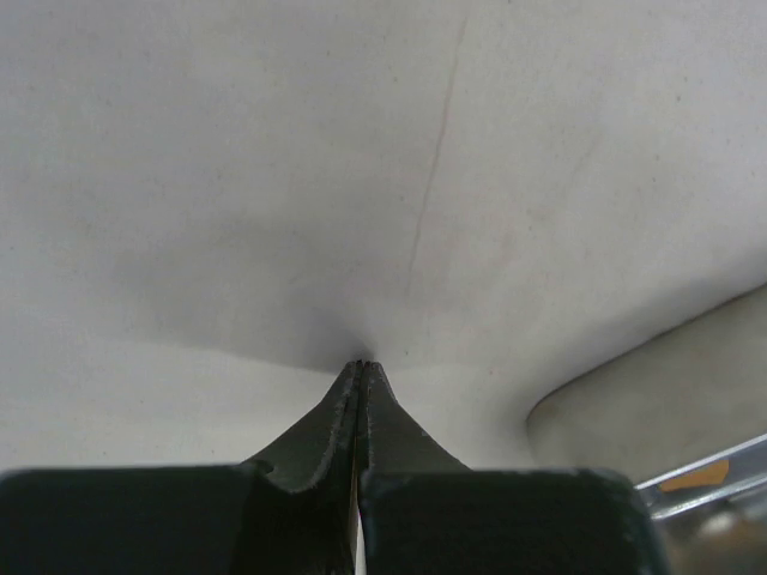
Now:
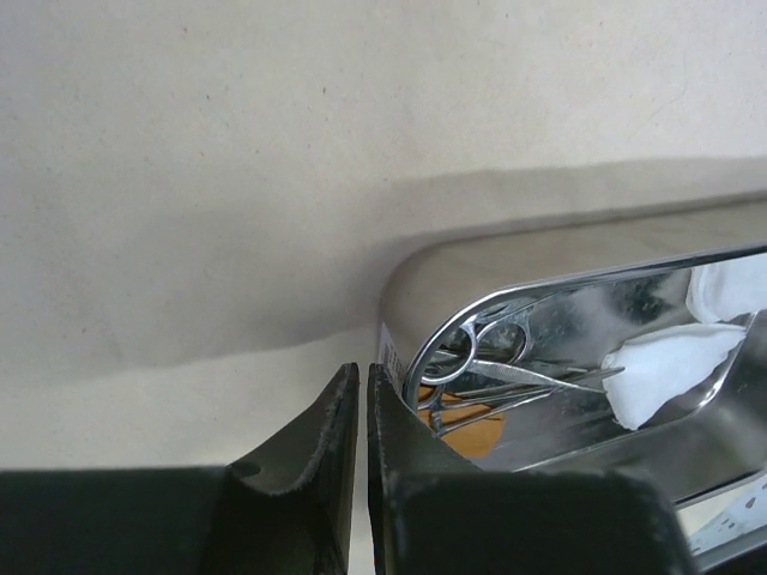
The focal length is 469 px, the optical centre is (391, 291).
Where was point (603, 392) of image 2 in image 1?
out of view
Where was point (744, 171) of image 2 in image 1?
out of view
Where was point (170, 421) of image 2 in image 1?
[477, 128]
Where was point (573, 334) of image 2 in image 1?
out of view
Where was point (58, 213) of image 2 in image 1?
out of view
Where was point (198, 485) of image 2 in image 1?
on the gripper
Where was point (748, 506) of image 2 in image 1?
out of view
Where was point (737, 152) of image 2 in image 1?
out of view
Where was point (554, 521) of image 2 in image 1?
on the gripper
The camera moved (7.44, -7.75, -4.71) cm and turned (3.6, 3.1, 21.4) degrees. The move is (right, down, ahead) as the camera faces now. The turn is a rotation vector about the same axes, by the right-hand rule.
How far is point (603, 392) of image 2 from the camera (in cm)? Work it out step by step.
Match in image 1: out of view, so can't triangulate
Depth: about 22.5 cm
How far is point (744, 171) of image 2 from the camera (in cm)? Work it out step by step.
Match in image 1: out of view, so can't triangulate
Depth: about 19.0 cm
